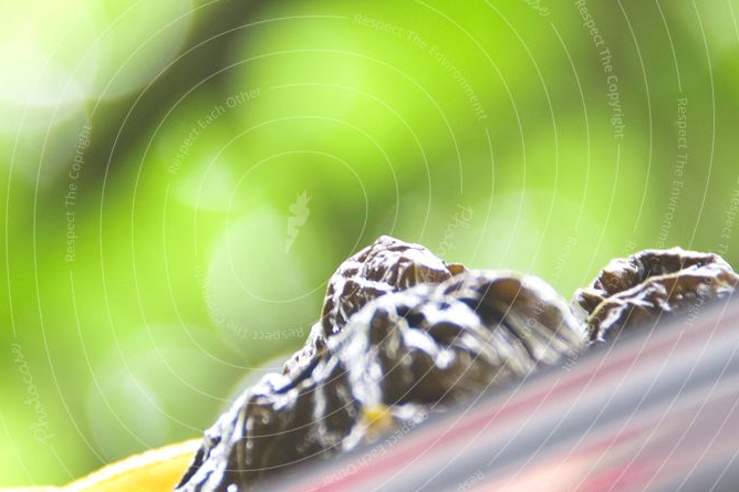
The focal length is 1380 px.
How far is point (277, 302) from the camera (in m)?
0.256
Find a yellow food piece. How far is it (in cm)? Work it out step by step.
Location: (142, 477)
Opposite edges: (68, 489), (194, 457)
Size in the image = √((194 - 68)² + (489 - 457)²) = 130 px
Actual size ≈ 2.2 cm
Distance from the camera = focal length × actual size / size in the image = 1380 × 2.2 / 130 = 23.4 cm
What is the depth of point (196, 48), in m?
0.267
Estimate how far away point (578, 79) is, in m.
0.253
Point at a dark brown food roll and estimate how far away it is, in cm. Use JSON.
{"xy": [381, 379], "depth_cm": 19.7}
